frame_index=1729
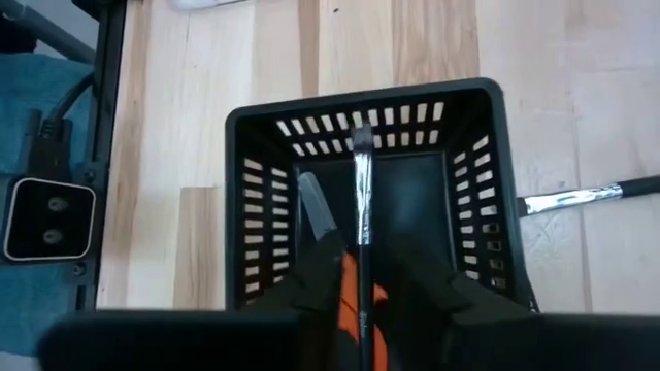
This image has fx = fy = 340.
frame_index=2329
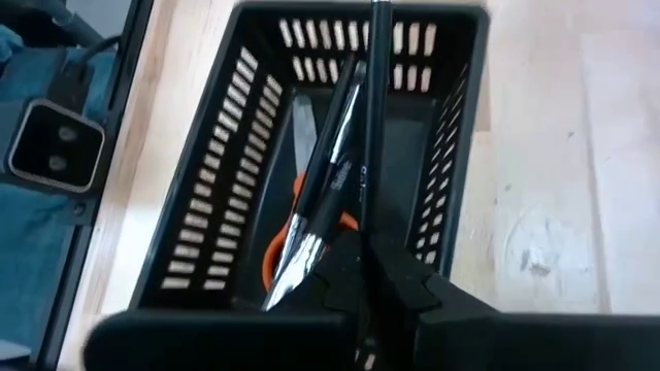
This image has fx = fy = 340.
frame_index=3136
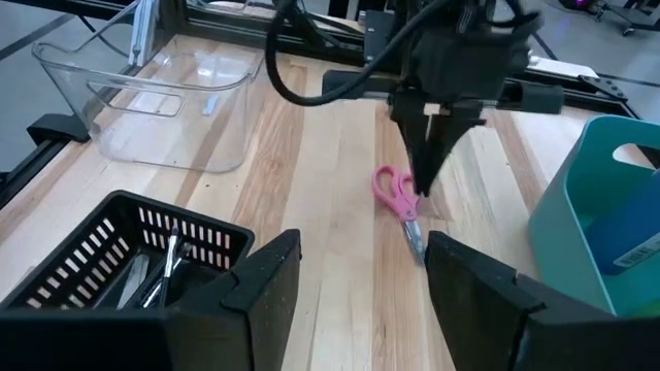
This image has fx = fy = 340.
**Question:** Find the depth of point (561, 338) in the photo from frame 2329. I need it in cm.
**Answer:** From the lens, point (561, 338) in the photo from frame 2329 is about 3.4 cm away.

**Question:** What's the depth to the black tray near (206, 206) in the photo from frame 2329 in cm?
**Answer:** The estimated depth of the black tray near (206, 206) in the photo from frame 2329 from the camera is 15.3 cm.

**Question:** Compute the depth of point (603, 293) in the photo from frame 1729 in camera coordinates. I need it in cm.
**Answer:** Relative to the camera, point (603, 293) in the photo from frame 1729 sits at a depth of 15.4 cm.

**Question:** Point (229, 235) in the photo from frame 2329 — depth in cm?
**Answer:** Measured from the camera, point (229, 235) in the photo from frame 2329 is 16.9 cm away.

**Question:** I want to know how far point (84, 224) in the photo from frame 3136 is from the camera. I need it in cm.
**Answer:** Along the camera's viewing axis, point (84, 224) in the photo from frame 3136 is 22.2 cm out.

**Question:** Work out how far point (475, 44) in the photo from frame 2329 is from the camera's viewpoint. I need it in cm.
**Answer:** The depth at point (475, 44) in the photo from frame 2329 is 12.4 cm.

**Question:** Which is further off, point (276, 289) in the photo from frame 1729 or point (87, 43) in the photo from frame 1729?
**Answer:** Of the pair point (276, 289) in the photo from frame 1729 and point (87, 43) in the photo from frame 1729, the one farther out is point (87, 43) in the photo from frame 1729.

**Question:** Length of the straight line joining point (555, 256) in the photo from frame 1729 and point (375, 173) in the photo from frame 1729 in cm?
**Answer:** The Euclidean distance from point (555, 256) in the photo from frame 1729 to point (375, 173) in the photo from frame 1729 measures 9.6 cm.

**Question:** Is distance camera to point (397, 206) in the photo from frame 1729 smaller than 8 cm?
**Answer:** No.

